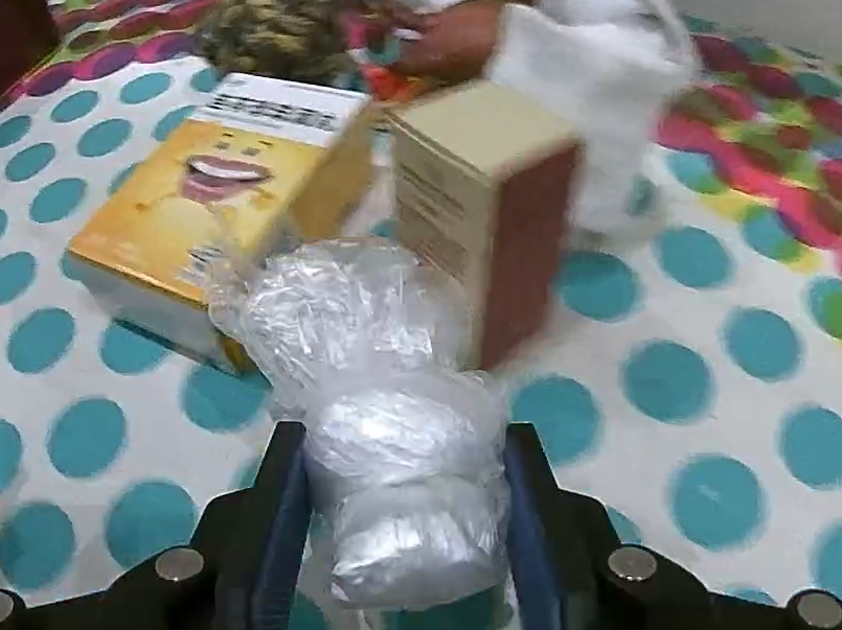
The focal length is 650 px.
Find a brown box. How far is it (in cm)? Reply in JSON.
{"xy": [485, 165], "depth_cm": 11.2}
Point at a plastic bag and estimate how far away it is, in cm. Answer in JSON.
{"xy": [357, 334], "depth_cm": 11.5}
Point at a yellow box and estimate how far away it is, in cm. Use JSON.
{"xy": [264, 169], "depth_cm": 16.7}
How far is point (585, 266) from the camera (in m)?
0.18
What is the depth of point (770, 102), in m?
0.23
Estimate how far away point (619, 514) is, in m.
0.13
